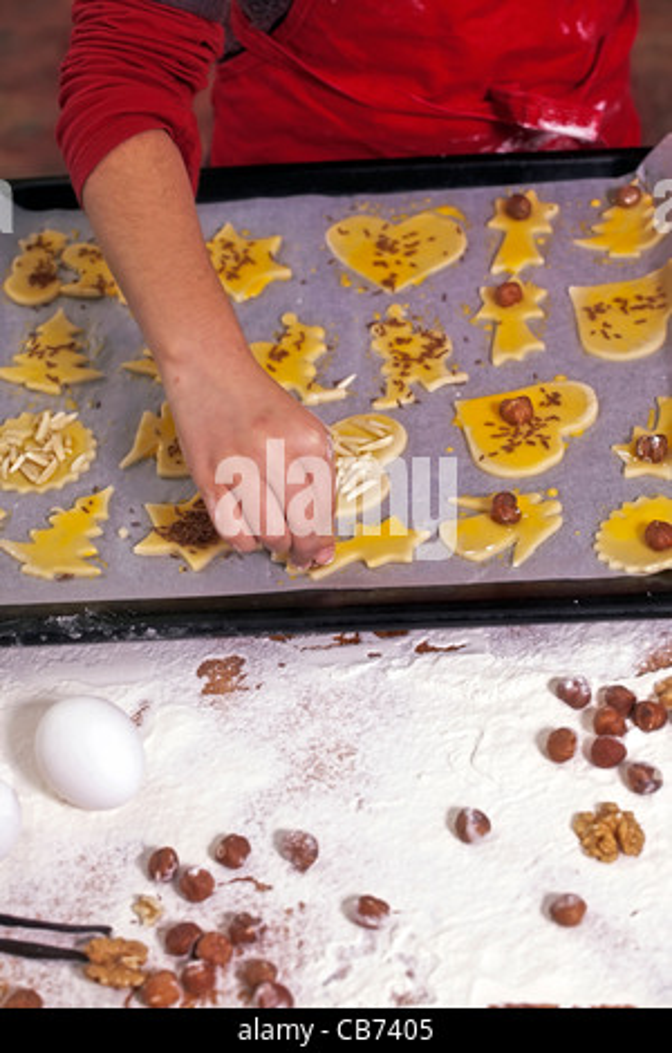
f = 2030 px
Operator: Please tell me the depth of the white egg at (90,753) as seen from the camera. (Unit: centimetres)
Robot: 85.0 centimetres
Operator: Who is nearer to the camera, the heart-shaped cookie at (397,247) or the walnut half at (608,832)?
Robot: the walnut half
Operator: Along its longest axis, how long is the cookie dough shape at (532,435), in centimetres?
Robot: 6.7 centimetres
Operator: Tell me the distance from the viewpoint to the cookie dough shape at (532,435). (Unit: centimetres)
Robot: 101.0 centimetres
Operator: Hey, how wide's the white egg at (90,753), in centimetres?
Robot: 4.3 centimetres
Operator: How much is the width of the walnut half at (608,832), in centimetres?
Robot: 2.4 centimetres
